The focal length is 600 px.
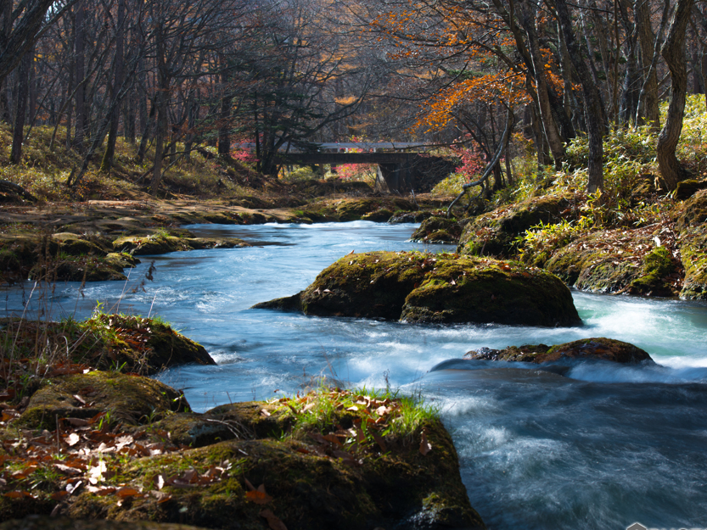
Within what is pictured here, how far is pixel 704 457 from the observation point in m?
4.07

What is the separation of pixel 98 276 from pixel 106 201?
1294cm

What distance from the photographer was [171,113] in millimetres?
38518

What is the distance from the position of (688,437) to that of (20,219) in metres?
15.5

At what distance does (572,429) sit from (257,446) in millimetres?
2582

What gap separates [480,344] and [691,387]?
7.91 feet

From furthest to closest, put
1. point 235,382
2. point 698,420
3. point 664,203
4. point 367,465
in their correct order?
point 664,203, point 235,382, point 698,420, point 367,465

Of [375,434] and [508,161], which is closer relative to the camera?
[375,434]

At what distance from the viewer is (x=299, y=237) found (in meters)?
21.9

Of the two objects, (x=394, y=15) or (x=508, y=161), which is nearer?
(x=394, y=15)

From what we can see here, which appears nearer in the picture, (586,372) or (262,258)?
(586,372)

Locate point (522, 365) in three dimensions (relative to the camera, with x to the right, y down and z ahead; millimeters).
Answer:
(1677, 996, 5965)

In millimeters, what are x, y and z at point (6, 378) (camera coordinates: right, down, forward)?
(-2508, 822, 4252)

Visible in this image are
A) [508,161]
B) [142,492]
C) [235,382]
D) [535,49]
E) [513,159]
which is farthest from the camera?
[513,159]

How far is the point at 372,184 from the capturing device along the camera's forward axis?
44551 millimetres

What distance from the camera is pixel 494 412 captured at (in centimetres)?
462

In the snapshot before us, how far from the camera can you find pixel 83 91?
2925 centimetres

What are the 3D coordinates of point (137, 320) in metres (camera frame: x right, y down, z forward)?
(-2.24, 0.57, 6.14)

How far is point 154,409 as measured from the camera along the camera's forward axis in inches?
154

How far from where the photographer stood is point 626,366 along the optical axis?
5791mm

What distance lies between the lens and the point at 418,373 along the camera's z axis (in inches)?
240

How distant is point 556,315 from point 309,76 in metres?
33.7

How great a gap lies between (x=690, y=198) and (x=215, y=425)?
1050 cm
